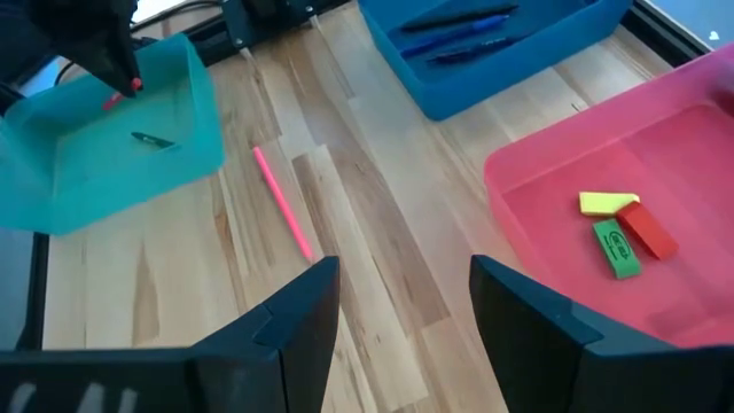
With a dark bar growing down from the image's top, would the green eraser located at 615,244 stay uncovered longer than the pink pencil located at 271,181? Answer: yes
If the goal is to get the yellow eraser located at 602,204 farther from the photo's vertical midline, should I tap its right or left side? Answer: left
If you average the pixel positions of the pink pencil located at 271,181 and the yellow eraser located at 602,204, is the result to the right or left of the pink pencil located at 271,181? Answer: right
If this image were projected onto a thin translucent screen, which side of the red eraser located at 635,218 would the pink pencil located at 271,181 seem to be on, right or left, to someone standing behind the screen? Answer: right
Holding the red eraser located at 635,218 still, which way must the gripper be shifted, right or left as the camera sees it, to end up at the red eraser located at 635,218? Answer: right
